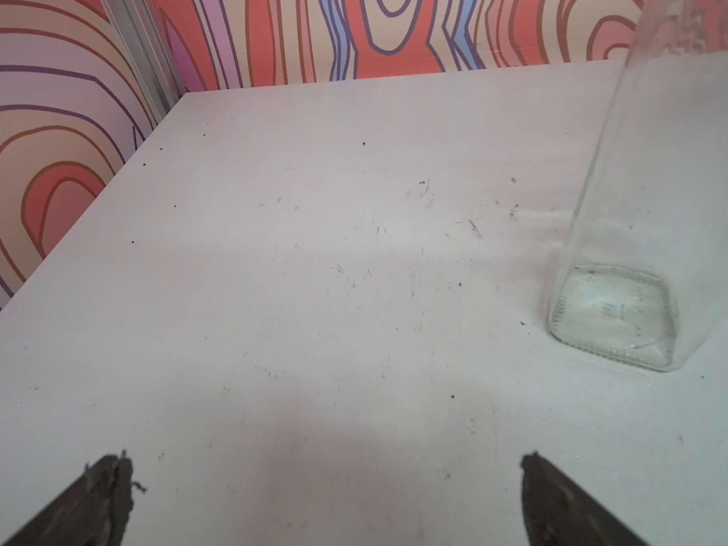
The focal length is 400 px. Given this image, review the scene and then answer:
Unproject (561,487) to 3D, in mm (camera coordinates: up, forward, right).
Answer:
(-40, 87, 39)

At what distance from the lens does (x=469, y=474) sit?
168mm

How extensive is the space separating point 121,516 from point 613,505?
0.536 feet

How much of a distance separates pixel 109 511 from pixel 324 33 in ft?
1.405

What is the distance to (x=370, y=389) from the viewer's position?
192 millimetres

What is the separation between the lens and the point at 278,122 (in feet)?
1.198

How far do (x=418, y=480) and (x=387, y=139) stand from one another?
24.3 cm

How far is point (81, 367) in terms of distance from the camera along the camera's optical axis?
0.210m

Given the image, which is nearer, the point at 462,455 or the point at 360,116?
the point at 462,455

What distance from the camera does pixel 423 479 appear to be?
0.167 m

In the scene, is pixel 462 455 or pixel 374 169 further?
pixel 374 169

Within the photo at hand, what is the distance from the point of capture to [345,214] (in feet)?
0.897

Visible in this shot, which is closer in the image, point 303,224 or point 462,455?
point 462,455

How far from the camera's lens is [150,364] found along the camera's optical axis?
0.685ft

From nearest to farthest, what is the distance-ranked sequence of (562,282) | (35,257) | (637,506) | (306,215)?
(637,506) → (562,282) → (306,215) → (35,257)

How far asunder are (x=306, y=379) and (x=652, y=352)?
0.157 m

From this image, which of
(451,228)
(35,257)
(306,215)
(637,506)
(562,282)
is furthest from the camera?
(35,257)

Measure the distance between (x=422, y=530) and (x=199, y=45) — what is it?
47.2 centimetres

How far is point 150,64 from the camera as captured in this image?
0.415m

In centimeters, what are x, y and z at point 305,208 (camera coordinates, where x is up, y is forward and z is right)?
(4.4, 28.1, -4.4)

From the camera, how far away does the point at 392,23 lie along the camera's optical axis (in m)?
0.394

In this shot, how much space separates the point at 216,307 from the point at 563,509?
0.641 feet

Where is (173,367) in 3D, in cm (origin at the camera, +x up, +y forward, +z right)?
(-4.8, 20.7, -10.4)
